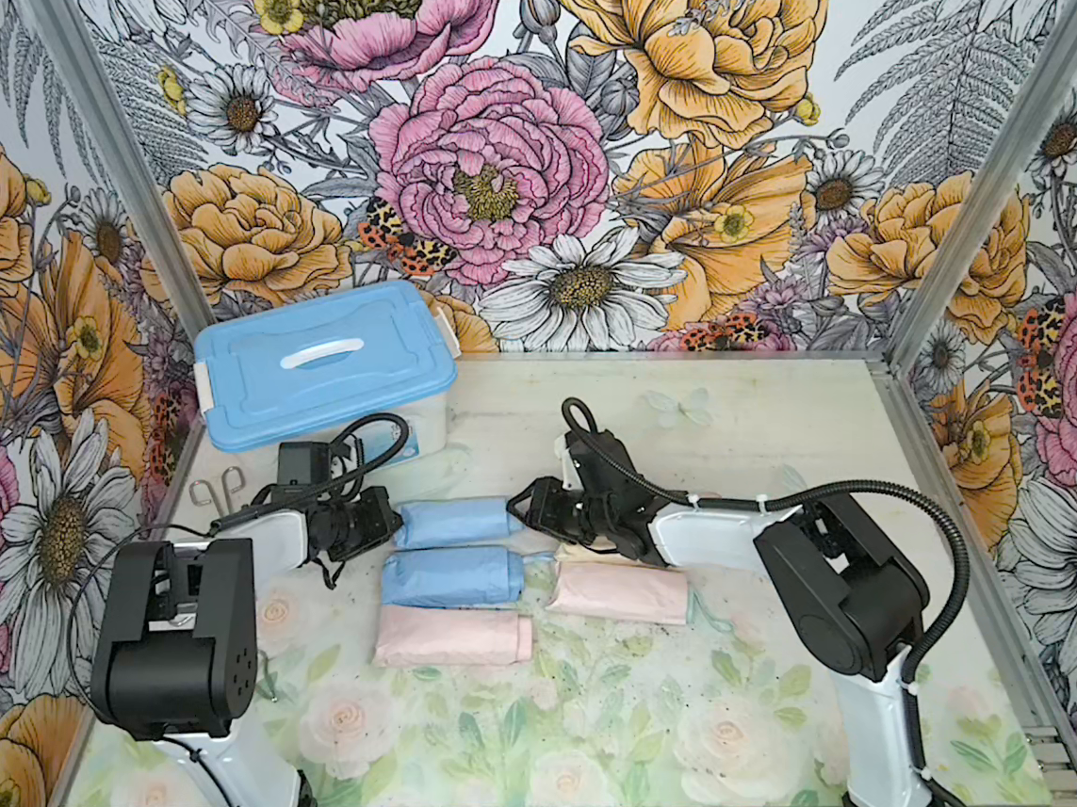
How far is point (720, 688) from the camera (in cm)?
87.8
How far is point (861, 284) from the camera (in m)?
1.173
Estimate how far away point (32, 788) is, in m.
0.812
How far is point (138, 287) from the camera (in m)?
1.042
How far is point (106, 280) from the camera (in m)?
0.960
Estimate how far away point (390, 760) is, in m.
0.825
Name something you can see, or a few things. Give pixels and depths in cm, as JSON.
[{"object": "metal wire tongs", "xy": [231, 467], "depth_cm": 107.9}]
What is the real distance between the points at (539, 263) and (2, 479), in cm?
75.5
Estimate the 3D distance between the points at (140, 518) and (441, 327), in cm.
51.7
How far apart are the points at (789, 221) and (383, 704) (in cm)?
88.7
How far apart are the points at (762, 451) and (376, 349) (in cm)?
60.7
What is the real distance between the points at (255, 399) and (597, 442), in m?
0.457
